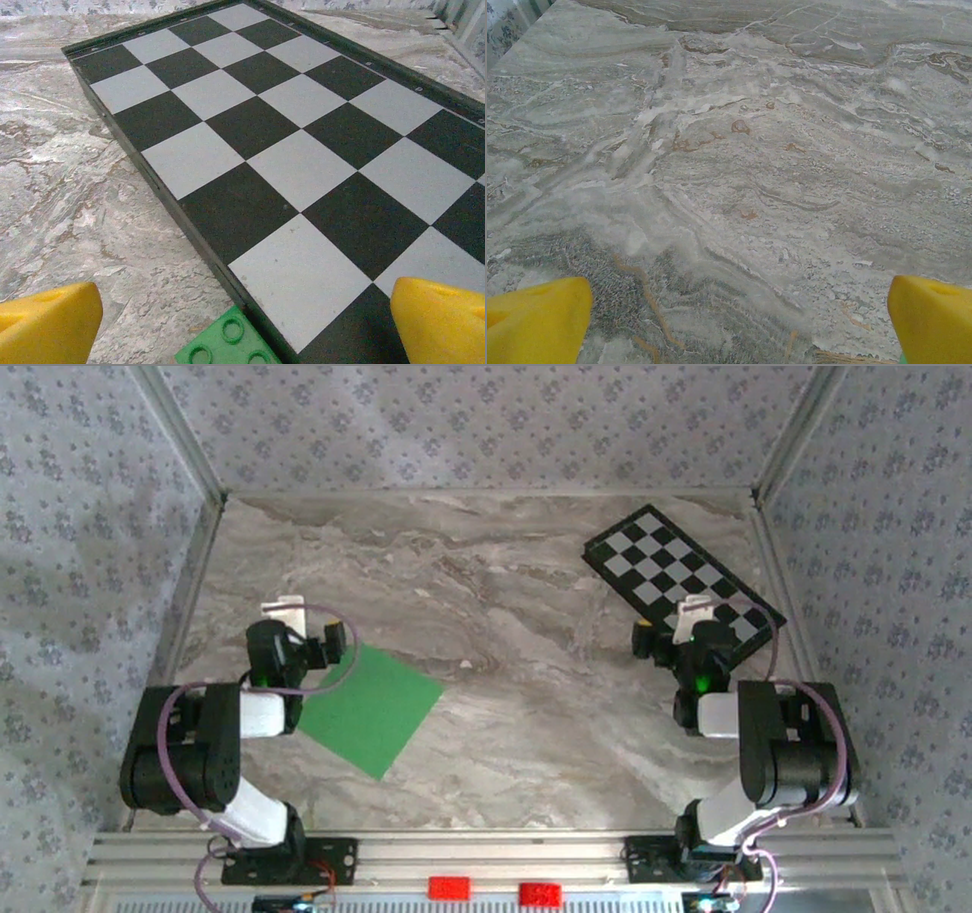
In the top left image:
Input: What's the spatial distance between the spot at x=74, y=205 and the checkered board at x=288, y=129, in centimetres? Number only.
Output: 14.1
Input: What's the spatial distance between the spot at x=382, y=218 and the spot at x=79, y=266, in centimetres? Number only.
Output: 15.7
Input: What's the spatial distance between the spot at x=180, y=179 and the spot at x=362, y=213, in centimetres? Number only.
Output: 8.6
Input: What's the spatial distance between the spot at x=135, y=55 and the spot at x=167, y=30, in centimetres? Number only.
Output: 4.2
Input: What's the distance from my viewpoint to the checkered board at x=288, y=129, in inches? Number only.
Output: 6.6
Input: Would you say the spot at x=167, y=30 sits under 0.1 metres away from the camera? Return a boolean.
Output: False
